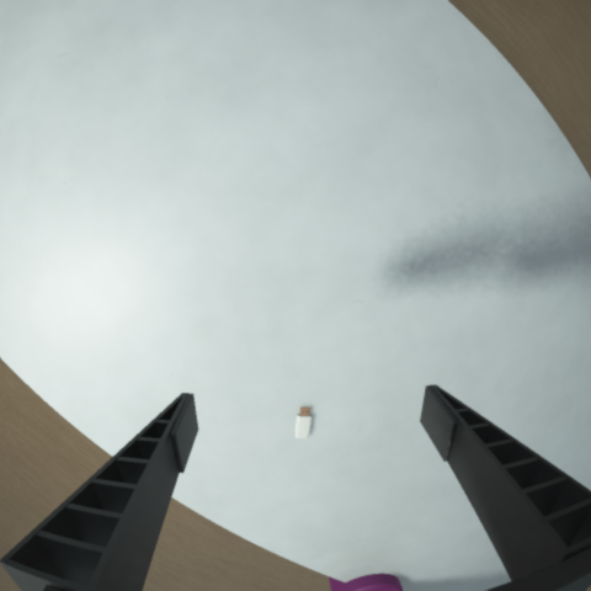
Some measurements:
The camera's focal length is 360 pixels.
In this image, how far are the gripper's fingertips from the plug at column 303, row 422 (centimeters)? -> 16.3 centimeters
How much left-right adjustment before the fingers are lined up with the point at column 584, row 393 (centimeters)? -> Right 33.1 centimeters
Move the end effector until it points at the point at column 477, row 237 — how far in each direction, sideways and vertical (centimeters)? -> Right 14.4 centimeters, up 5.5 centimeters
